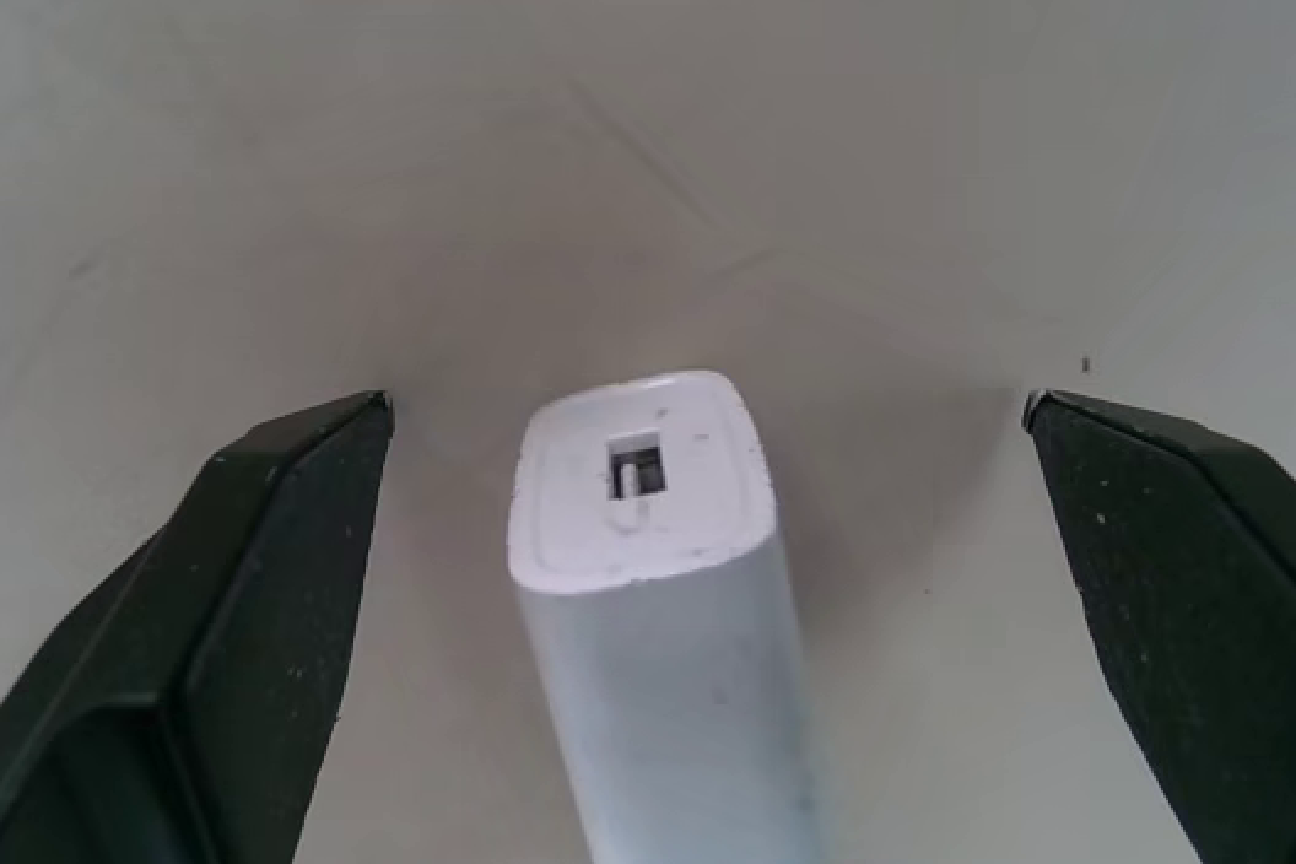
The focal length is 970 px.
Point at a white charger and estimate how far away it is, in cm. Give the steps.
Pixel: (656, 573)
Endpoints: (546, 690), (802, 643)
Apparent size = √((802 − 546)² + (690 − 643)²) = 260 px
Physical size ≈ 2.3 cm
Depth = focal length × physical size ÷ apparent size = 970 × 2.3 ÷ 260 = 8.6 cm
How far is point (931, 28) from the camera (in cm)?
9.5
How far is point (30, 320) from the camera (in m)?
0.102
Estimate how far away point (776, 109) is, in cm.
9.7
